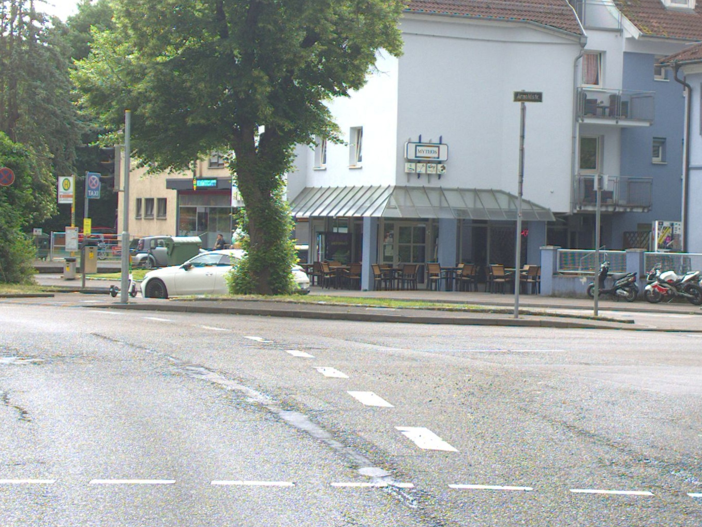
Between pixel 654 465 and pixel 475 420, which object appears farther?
pixel 475 420

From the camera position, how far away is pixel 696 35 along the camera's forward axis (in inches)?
2368

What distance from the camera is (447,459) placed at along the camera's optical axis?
39.0 feet

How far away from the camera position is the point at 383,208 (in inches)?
2222

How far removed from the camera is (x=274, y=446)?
12.4 metres

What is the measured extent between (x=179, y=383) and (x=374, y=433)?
431 cm

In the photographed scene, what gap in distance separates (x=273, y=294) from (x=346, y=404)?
23230 mm

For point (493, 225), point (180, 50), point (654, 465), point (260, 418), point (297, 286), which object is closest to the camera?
point (654, 465)

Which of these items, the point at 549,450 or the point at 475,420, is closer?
the point at 549,450

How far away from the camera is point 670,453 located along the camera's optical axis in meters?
12.7

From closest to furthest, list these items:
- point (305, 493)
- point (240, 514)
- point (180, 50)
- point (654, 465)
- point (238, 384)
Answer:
point (240, 514) < point (305, 493) < point (654, 465) < point (238, 384) < point (180, 50)

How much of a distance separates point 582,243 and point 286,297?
26.7 metres

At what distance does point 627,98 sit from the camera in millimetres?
60186

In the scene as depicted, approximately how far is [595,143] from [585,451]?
156 feet

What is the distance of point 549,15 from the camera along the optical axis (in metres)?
58.1

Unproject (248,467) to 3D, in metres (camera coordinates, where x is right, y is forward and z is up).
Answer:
(-0.65, 11.26, -1.28)

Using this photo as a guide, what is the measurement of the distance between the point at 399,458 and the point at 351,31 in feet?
90.4

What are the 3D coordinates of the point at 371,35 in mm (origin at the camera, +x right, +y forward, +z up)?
(384, 33960, 4341)

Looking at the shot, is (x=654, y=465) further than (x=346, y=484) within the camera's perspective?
Yes

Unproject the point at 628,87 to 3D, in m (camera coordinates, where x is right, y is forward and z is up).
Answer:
(9.45, 60.22, 5.95)

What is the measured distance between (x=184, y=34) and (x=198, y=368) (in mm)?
20382

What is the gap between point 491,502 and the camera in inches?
396

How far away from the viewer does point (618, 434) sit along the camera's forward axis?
14021 millimetres
